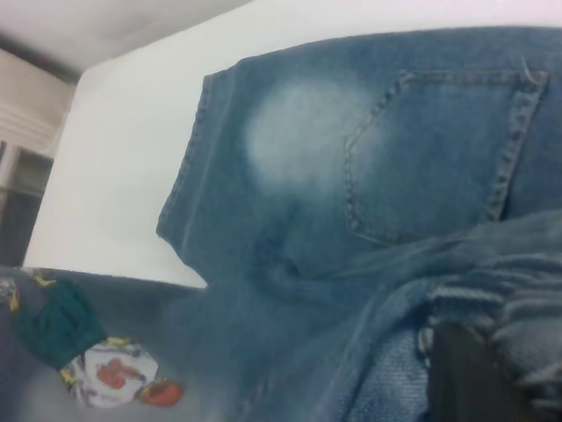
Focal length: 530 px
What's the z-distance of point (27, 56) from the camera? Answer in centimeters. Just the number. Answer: 102.7
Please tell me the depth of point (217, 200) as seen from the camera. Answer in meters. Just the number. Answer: 0.490
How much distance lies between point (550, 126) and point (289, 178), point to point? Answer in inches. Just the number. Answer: 7.8
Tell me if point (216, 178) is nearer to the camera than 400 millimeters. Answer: No
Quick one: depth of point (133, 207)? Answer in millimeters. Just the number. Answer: 657
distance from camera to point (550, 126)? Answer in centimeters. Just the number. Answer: 30.2
